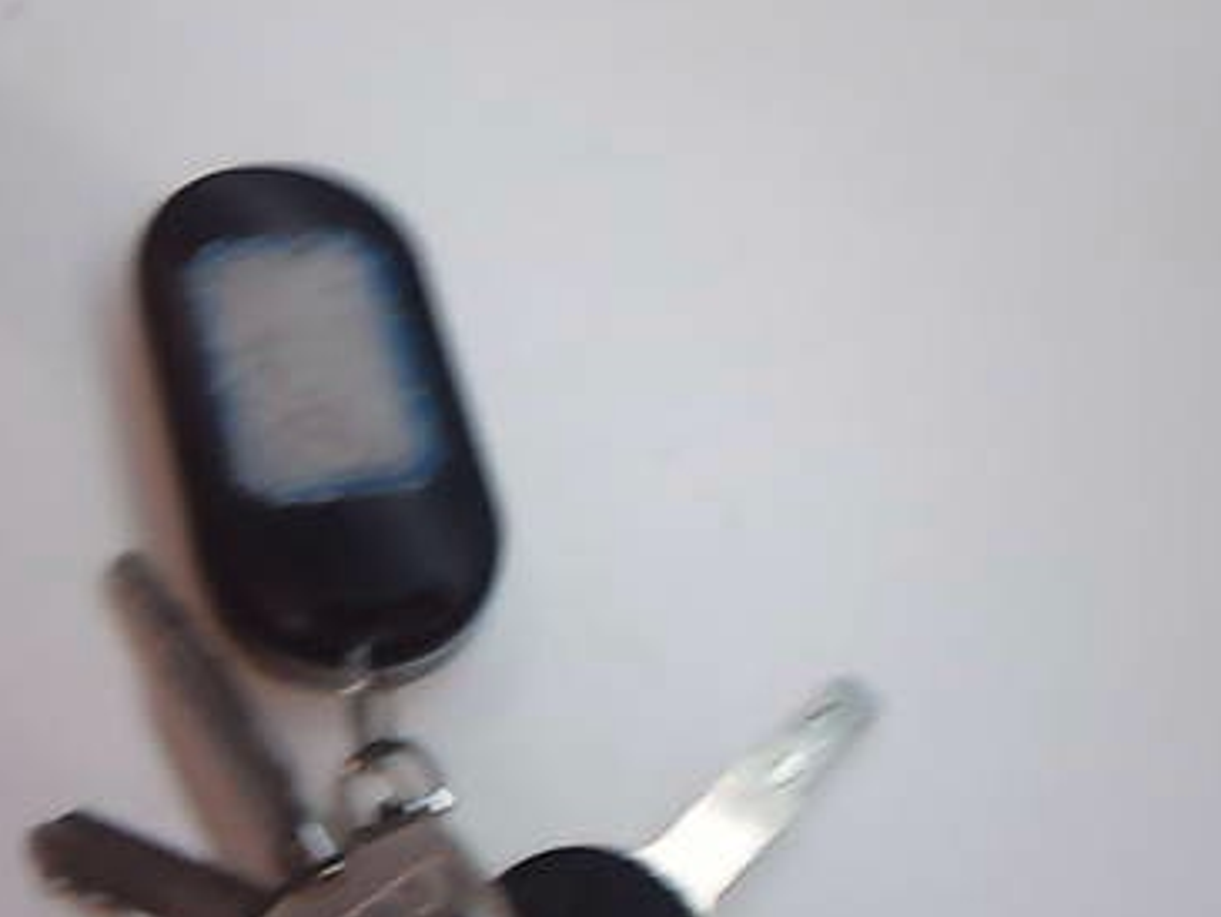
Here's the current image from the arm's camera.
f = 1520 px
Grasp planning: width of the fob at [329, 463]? 3.4 centimetres
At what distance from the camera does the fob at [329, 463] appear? 17.7 centimetres
